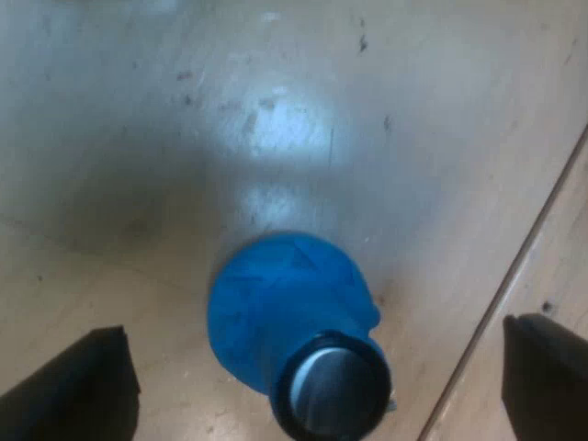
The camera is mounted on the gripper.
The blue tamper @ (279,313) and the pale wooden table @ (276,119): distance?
~65mm.

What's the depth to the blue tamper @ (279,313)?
~134mm.

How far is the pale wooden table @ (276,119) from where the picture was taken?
~171mm.

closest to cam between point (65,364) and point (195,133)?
Point (65,364).

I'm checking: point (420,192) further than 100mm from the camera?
Yes.

